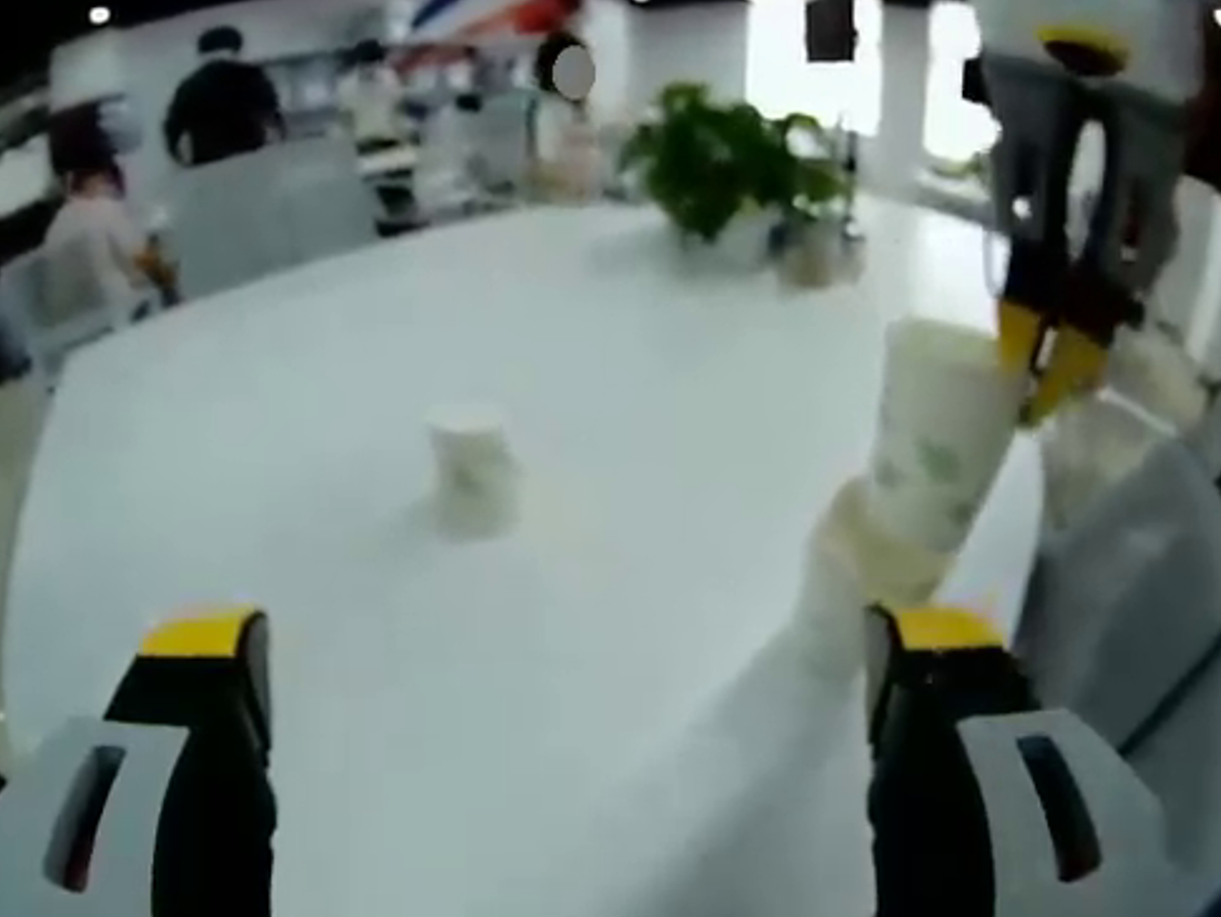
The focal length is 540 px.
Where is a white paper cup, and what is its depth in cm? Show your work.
Location: (476, 466)
Edges: (435, 473), (515, 466)
Span in pixels = sqrt((515 - 435)^2 + (473 - 466)^2) = 80 px
True span: about 5.4 cm
Depth = focal length * true span / span in pixels = 540 * 5.4 / 80 = 36.5 cm
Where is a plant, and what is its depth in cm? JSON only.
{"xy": [714, 159], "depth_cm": 68.4}
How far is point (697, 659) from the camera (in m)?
0.268
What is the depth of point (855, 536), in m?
0.207
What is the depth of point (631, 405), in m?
0.502
